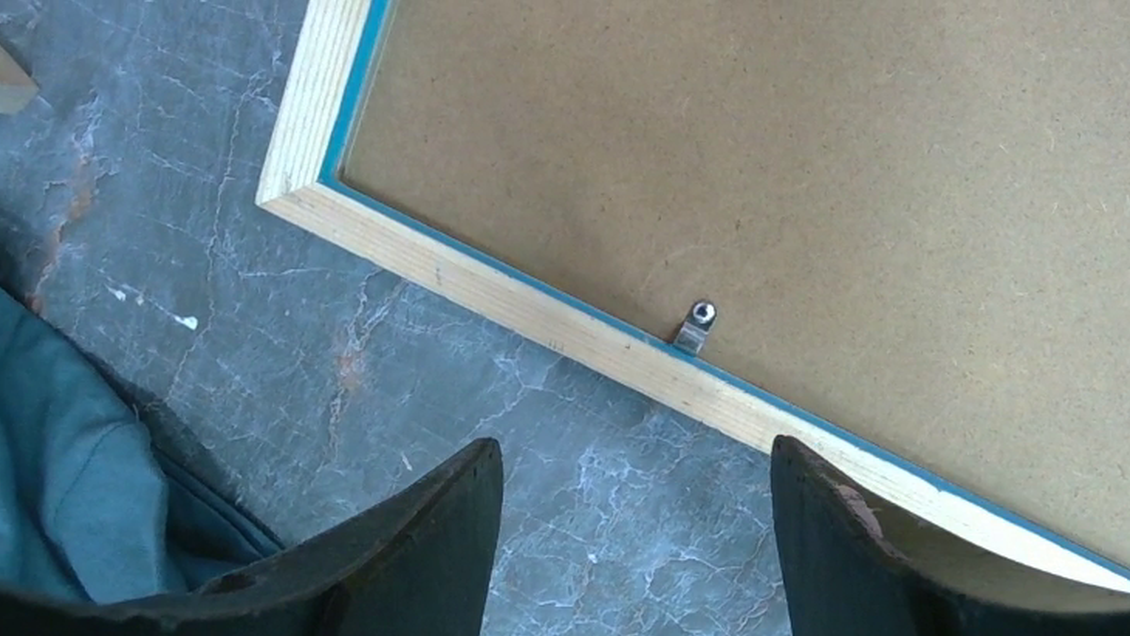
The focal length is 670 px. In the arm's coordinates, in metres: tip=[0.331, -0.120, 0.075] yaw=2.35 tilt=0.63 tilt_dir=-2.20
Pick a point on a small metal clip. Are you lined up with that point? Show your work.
Small metal clip: at (692, 330)
Going straight down, the gripper lands at: (655, 388)
Gap right in the image ≈ 0.011 m
Gap up in the image ≈ 0.017 m
Image right, in the arm's axes = (cos(yaw), sin(yaw)) = (cos(2.35), sin(2.35)) = (-0.703, 0.711)
Image up, in the arm's axes = (-sin(yaw), cos(yaw)) = (-0.711, -0.703)
Move = gap right * image right + gap up * image up = 0.011 * (-0.703, 0.711) + 0.017 * (-0.711, -0.703) = (-0.020, -0.004) m
Target = tip + move = (0.331, -0.120) + (-0.020, -0.004) = (0.311, -0.124) m
Length of the move = sqrt((-0.020)^2 + (-0.004)^2) = 0.02040 m
Lined up (within 0.02 m)? 0.02040 >= 0.02, so no
